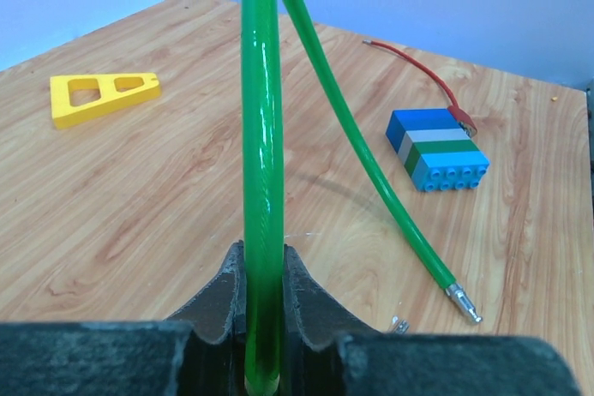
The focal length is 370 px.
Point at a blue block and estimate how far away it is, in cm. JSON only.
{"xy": [415, 119], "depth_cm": 39.5}
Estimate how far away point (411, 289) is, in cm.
29.0
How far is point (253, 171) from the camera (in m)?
0.105
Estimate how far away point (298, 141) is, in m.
0.412
